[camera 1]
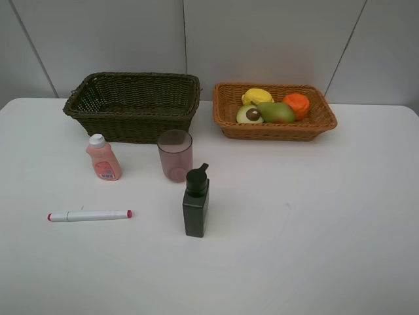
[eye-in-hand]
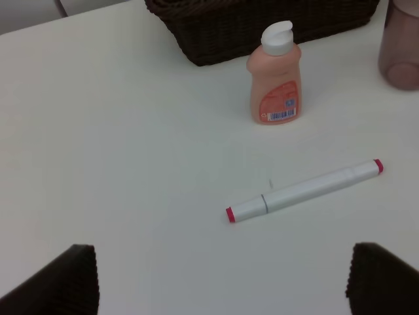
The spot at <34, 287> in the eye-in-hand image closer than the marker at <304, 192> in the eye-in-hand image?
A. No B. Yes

B.

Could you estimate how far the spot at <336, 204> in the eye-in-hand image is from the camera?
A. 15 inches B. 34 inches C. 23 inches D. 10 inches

A.

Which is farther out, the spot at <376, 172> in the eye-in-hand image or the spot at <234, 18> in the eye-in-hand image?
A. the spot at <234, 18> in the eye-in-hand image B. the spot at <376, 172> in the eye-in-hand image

A.

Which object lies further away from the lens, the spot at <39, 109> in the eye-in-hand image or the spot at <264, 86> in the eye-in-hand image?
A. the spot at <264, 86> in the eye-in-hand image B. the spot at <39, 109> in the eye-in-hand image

B.

